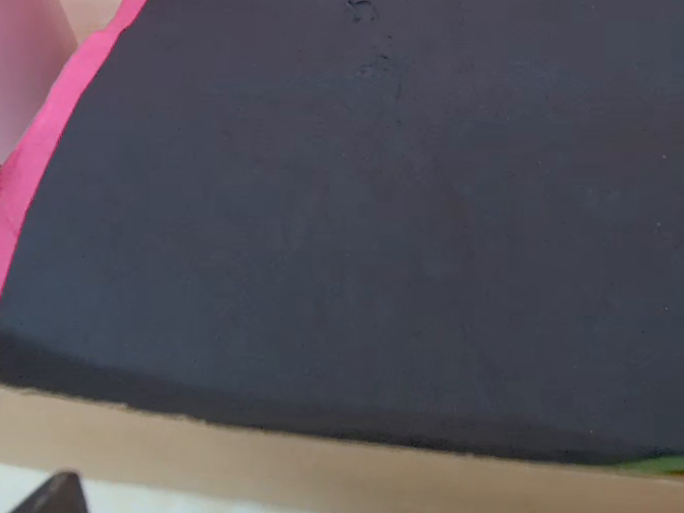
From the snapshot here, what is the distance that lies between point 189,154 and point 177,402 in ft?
0.198

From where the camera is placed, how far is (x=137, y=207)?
0.579ft

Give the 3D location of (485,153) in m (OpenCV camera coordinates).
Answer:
(0.038, -0.026, 0.175)

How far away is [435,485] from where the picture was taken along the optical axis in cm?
14.5

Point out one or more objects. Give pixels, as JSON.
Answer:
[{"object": "cardboard napkin tray", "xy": [278, 464]}]

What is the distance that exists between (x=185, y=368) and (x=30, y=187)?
0.229 ft

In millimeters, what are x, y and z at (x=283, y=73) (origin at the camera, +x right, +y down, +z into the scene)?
(-16, -50, 195)

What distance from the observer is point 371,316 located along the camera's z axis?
0.156m

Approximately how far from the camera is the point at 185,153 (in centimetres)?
18.3

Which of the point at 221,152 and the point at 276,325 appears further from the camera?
the point at 221,152

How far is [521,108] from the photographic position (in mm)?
182

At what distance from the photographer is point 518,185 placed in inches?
6.64

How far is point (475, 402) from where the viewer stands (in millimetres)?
146

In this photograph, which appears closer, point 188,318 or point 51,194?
point 188,318

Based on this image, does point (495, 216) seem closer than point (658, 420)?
No

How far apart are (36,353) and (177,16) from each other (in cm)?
10.1

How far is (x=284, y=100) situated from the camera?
0.620ft

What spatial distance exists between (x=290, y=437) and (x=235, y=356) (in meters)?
0.026
